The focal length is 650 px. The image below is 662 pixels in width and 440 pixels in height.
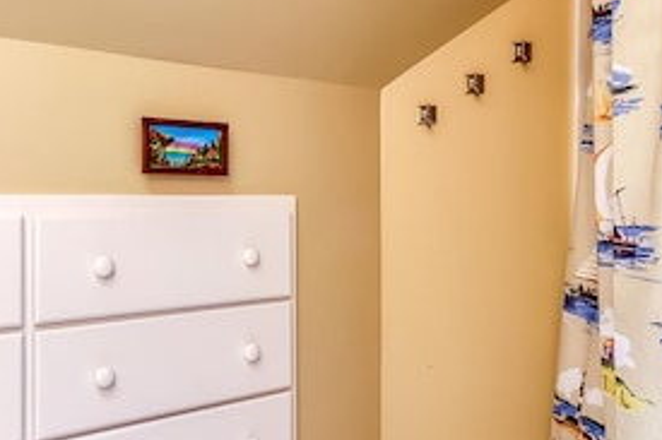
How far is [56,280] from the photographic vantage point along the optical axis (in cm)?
144

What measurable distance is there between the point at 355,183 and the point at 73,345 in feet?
3.52

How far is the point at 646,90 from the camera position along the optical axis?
157 centimetres

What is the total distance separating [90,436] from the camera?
149 centimetres

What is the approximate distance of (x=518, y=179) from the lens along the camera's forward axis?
7.34 ft

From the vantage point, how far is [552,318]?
223cm

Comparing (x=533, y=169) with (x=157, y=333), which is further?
(x=533, y=169)

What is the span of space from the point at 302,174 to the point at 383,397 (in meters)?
0.84

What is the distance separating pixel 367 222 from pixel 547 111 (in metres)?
0.66

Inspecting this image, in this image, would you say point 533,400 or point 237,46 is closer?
point 237,46

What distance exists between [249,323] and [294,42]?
810 millimetres

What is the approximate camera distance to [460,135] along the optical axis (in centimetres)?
225

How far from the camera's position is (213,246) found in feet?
5.73

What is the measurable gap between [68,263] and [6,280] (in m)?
0.15

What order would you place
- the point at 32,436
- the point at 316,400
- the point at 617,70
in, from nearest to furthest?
the point at 32,436
the point at 617,70
the point at 316,400

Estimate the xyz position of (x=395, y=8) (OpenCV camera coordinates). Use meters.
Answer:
(0.17, -0.61, 1.96)

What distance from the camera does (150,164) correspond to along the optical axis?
1.64 metres

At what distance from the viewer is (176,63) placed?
1.73 metres

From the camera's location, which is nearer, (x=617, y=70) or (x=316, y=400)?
(x=617, y=70)

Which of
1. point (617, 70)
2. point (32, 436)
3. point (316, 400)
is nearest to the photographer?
point (32, 436)

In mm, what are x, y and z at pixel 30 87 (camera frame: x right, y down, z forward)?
(-713, -311, 1448)

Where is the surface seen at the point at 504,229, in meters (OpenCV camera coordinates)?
(0.54, 0.04, 2.24)

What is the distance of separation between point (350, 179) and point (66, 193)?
0.97 m
